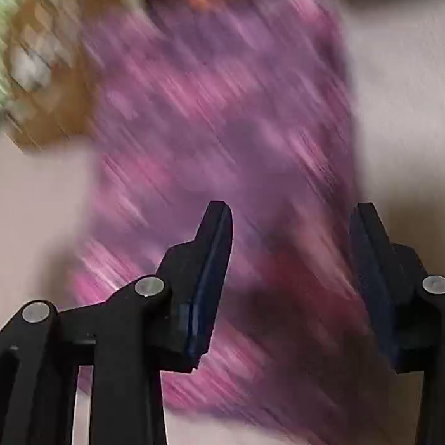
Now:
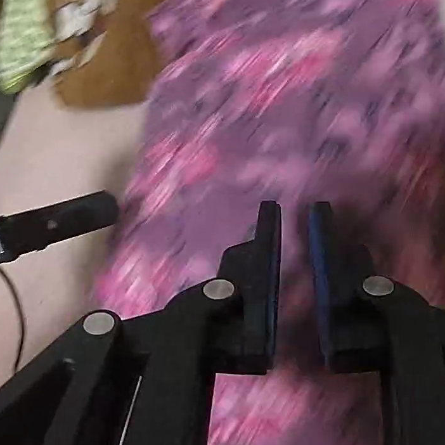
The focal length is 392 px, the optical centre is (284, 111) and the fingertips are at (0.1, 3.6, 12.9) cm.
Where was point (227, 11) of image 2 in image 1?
[156, 38]
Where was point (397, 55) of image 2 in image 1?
[304, 72]
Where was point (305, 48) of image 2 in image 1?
[226, 70]
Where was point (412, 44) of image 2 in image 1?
[317, 62]
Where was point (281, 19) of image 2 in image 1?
[203, 44]
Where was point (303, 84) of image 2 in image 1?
[226, 102]
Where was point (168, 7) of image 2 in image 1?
[104, 37]
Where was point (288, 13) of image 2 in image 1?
[208, 39]
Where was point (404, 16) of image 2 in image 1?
[309, 38]
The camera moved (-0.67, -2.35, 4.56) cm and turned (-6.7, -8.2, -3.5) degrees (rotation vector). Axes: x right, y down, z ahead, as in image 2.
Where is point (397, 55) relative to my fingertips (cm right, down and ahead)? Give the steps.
Same point in image 1: (304, 72)
Lens distortion: too large to triangulate
Depth ≈ 17.0 cm
Right of the camera ≈ 5.1 cm
Down from the camera ≈ -2.5 cm
From the fingertips = (right, down, depth) − fingertips = (5.1, -2.5, 17.0) − (0.1, 3.6, 12.9) = (5.0, -6.1, 4.1) cm
Between the fingers? no
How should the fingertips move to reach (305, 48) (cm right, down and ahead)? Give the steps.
Same point in image 1: (226, 70)
Lens distortion: small
Corrected for the turn = (226, 70) rotated by (6.7, 8.2, 3.5) degrees = (286, 22)
Parallax in y = 22 − 48 = -26 px
Pixels from centre = 22 − 111 = -89 px
Depth = (focal length × move down − pixels from centre × move ahead) ÷ parallax = (392 × (-2.35) − (-89) × 4.56) ÷ (-26) = (-921.2 − (-405.84)) ÷ (-26) = -515.36 ÷ (-26) = 19.8 cm
Right of the camera = (x − centre x) × depth ÷ focal length = (305 − 284) × 19.8 ÷ 392 = 1.1 cm
Down from the camera = (y − centre y) × depth ÷ focal length = (48 − 111) × 19.8 ÷ 392 = -3.2 cm
From the fingertips = (right, down, depth) − fingertips = (1.1, -3.2, 19.8) − (0.1, 3.6, 12.9) = (1.0, -6.8, 6.9) cm
Between the fingers? no
